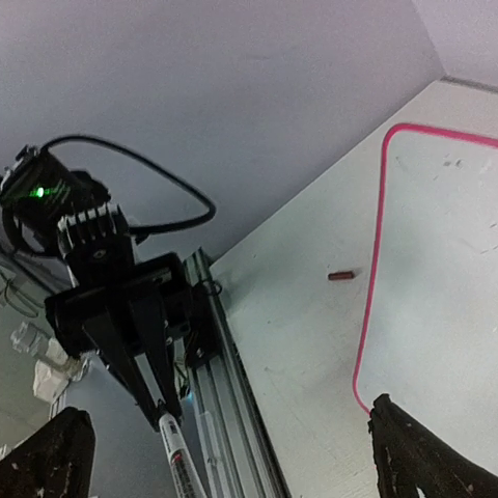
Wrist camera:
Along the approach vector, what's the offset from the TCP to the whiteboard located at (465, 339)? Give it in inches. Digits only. 4.1
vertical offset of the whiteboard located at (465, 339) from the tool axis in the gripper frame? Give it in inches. down: 2.6
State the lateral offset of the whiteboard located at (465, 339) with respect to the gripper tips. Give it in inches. right: 6.7
